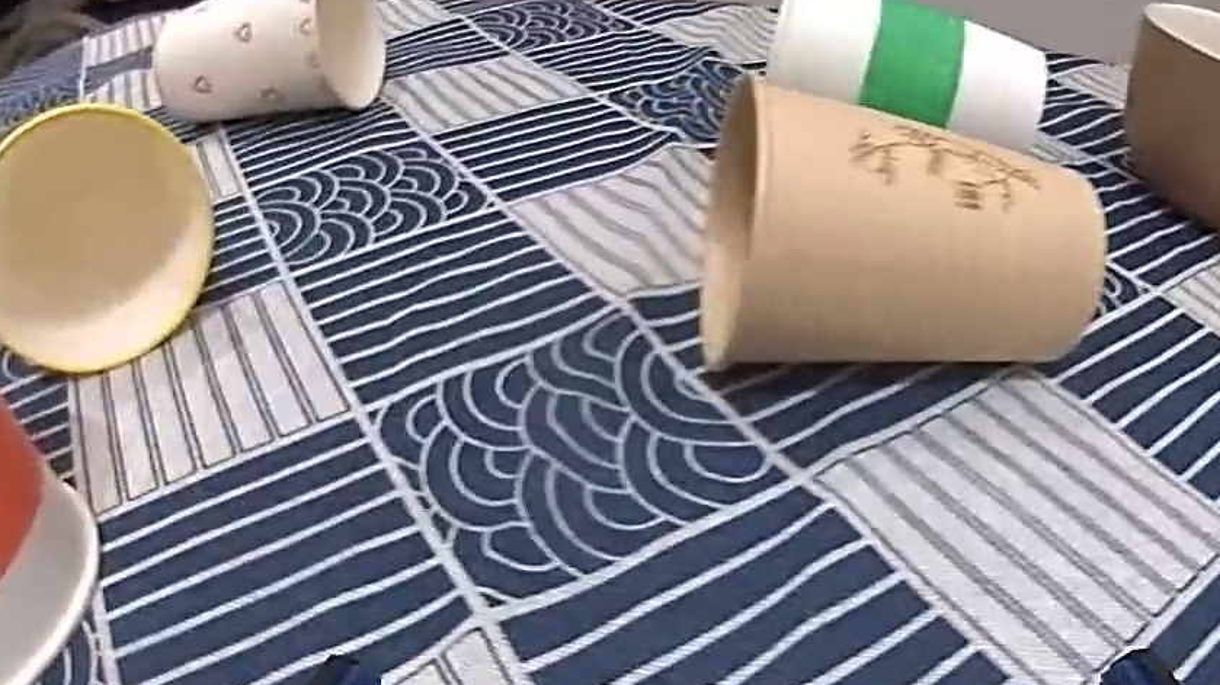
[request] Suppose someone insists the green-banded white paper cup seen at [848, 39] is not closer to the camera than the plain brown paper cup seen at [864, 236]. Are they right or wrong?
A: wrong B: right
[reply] B
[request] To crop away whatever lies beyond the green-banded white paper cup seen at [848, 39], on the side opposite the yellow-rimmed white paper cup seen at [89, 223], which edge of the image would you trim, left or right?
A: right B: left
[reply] A
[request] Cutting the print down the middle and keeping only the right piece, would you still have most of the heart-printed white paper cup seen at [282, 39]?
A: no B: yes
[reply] A
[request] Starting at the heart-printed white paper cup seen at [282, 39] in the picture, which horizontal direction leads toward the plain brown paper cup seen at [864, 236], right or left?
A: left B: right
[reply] B
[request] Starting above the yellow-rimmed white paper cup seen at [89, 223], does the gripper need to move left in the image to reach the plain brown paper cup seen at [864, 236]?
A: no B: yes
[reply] A
